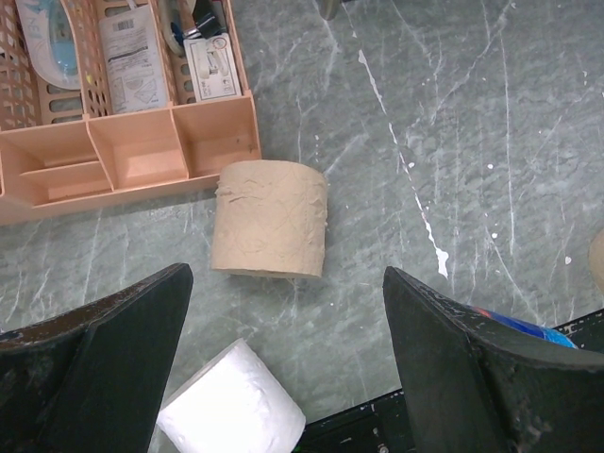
Operator: Going to the plain white roll at (231, 408) and then back again, does the gripper move leftward first, in the camera's view?
[A] yes
[B] no
Robot: [A] yes
Operator: Suppose the picture were reflected as in a mirror. Where would the gripper sit relative to the plain white roll at (231, 408), left or right?
[A] left
[B] right
Robot: [A] left
